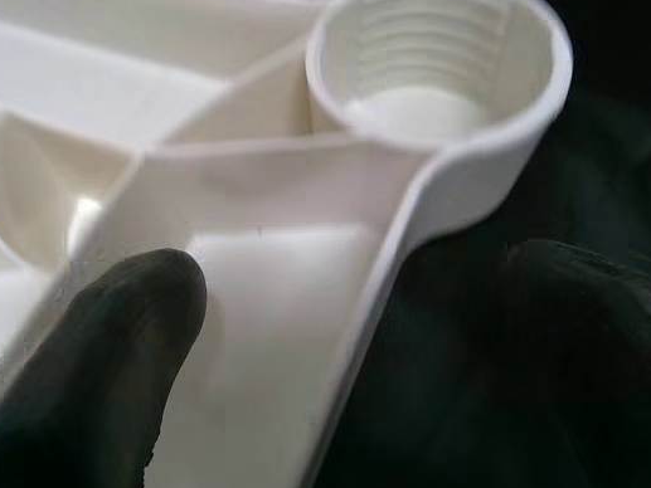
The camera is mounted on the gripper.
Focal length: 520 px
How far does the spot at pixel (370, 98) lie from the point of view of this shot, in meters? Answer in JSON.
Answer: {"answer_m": 0.151}
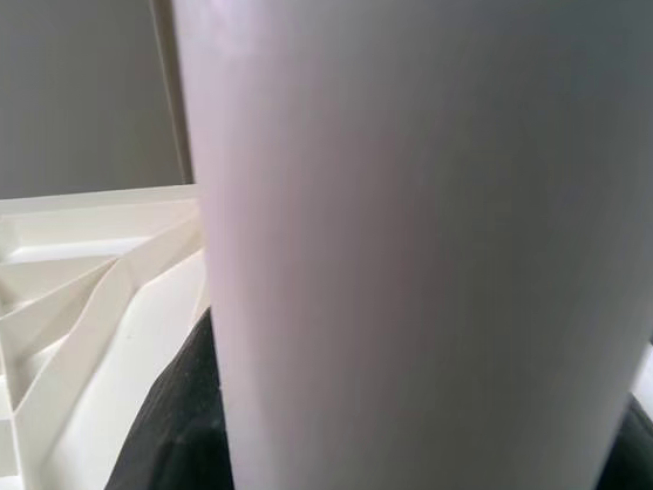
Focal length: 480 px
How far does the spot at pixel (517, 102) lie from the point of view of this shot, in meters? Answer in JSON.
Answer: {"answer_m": 0.042}
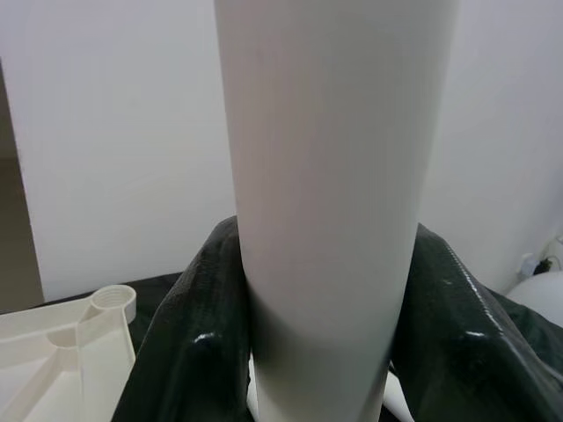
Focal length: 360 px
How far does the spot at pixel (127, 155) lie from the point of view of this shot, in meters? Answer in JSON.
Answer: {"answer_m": 0.462}
